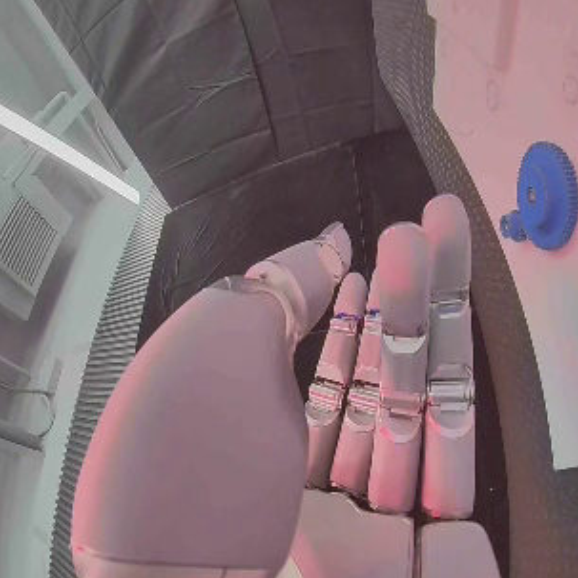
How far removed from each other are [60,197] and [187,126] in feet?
4.52

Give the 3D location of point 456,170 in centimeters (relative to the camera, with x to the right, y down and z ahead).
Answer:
(20.7, -12.4, 27.6)

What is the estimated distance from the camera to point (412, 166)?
89.9 cm

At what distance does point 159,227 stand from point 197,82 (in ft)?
2.26

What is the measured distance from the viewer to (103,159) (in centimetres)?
201.4

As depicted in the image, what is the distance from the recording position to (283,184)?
3.690 ft

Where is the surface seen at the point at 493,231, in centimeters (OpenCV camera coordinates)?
(20.0, -5.2, 21.0)

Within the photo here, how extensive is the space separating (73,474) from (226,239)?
1103 mm

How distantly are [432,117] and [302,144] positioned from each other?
906 millimetres

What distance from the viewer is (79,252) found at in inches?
62.19

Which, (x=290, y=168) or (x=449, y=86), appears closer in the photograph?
(x=449, y=86)

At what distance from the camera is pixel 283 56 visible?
2.898ft

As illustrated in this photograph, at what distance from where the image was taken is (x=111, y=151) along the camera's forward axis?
2.13 meters

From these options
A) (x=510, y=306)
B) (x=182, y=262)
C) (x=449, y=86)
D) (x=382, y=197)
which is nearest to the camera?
(x=510, y=306)

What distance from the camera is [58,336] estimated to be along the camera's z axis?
121.2 cm

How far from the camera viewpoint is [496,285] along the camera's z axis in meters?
0.21

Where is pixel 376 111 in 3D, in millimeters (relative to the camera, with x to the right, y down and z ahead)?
(379, -627, 1016)

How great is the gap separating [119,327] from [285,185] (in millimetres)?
944

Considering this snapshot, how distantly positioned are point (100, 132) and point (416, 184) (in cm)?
265.8

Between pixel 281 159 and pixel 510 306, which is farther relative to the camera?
pixel 281 159

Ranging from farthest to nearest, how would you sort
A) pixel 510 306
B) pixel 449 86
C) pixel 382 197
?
pixel 382 197
pixel 449 86
pixel 510 306

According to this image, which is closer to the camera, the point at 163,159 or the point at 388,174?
the point at 388,174

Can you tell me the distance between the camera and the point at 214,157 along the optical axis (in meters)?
1.21
